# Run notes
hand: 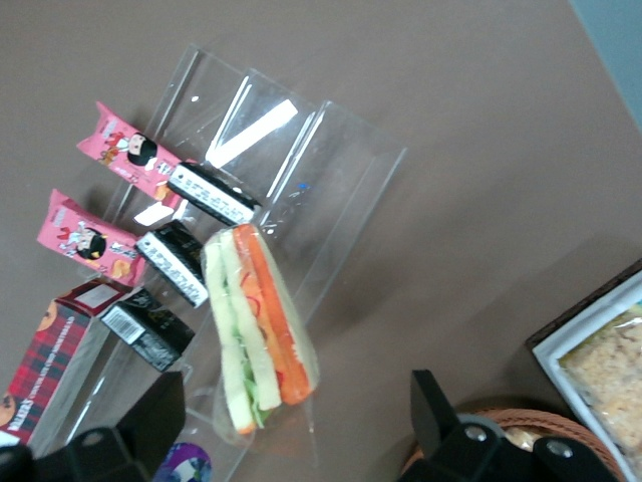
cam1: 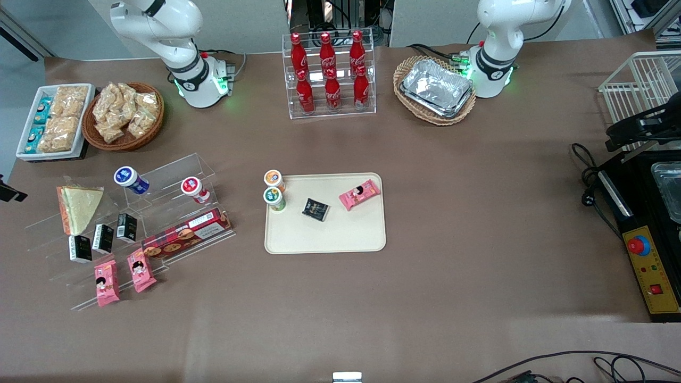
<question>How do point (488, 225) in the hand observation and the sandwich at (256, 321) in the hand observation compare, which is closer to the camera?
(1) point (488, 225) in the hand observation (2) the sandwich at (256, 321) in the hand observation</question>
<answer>2</answer>
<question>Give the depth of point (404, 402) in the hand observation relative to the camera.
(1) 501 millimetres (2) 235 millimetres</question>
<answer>1</answer>
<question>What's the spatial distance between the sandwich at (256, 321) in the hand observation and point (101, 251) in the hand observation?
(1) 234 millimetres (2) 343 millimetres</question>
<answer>1</answer>
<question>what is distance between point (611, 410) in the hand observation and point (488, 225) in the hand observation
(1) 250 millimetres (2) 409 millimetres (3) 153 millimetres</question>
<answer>1</answer>
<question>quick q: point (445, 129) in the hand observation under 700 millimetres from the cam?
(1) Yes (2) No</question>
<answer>1</answer>
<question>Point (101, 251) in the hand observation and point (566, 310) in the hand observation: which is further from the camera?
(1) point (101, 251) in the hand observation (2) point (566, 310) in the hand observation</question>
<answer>2</answer>
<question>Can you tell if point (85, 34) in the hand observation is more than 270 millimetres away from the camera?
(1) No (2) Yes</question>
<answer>2</answer>
